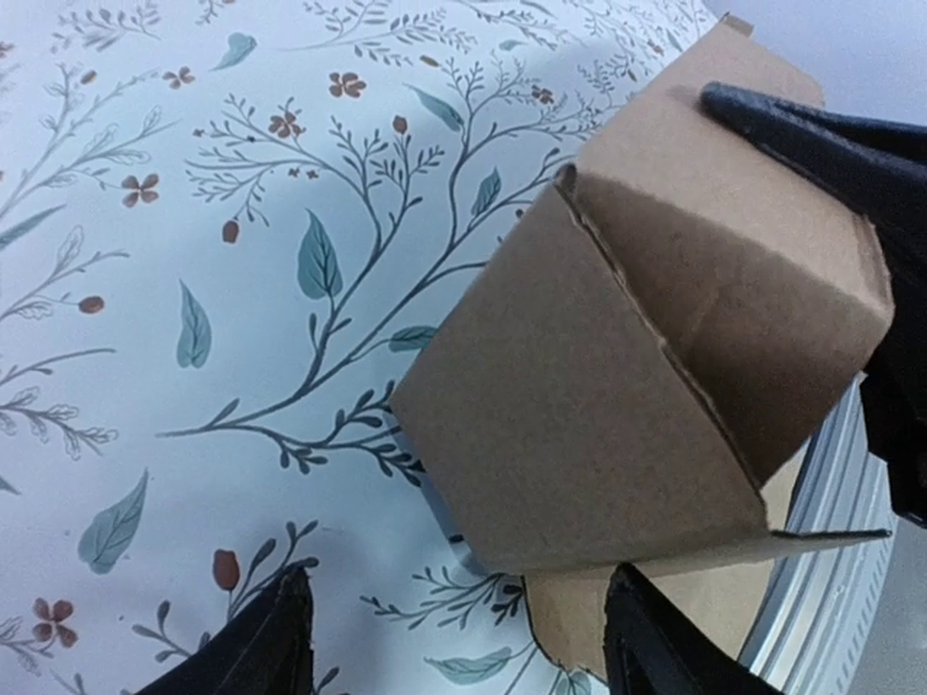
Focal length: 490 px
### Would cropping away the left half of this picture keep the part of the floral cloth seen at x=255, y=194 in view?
no

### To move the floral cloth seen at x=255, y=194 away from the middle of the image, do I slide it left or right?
left

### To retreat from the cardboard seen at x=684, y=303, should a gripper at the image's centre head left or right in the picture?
left

